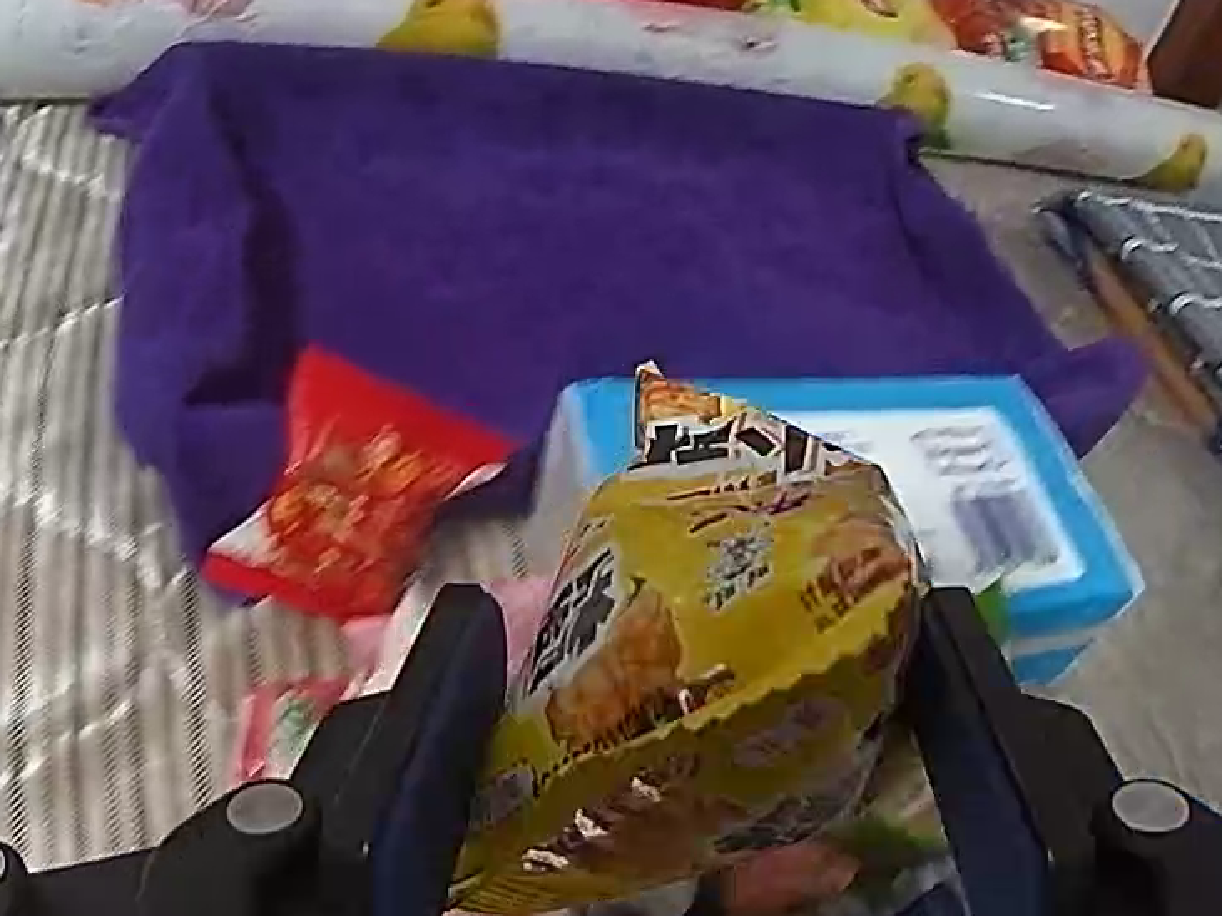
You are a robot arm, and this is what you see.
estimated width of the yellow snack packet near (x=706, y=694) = 4.0 centimeters.
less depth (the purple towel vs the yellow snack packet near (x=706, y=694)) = The yellow snack packet.
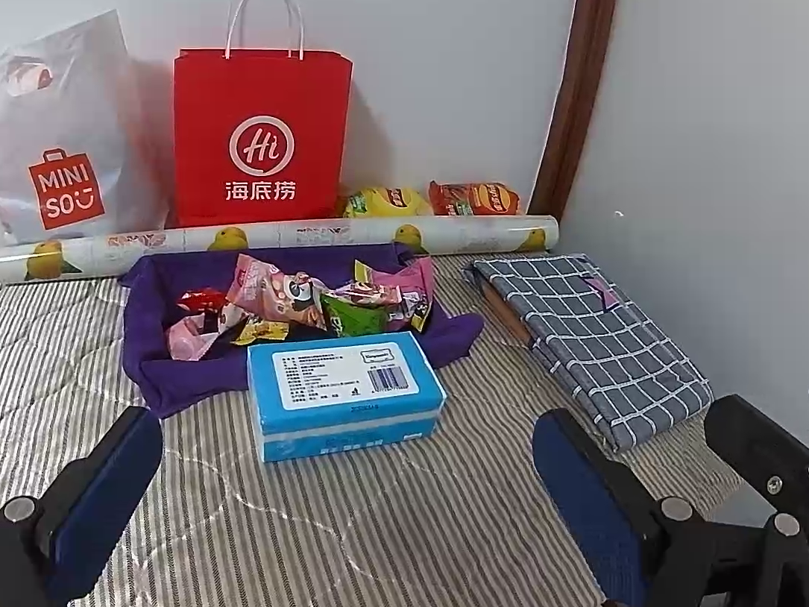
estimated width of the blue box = 9.9 centimeters.
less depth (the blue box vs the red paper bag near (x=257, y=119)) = The blue box.
